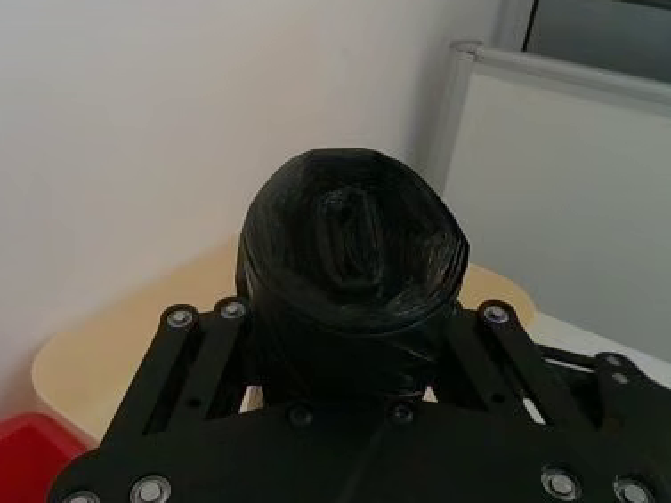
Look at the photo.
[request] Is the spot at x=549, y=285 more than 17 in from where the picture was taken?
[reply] Yes.
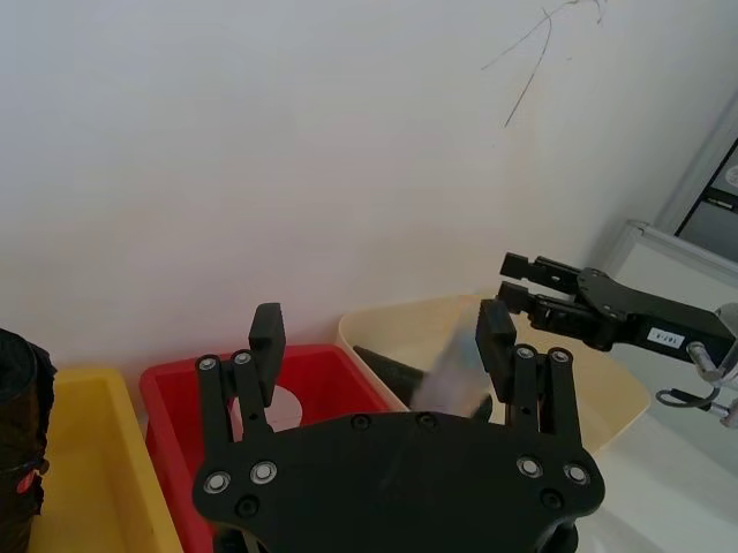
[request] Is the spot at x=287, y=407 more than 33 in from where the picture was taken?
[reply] No.
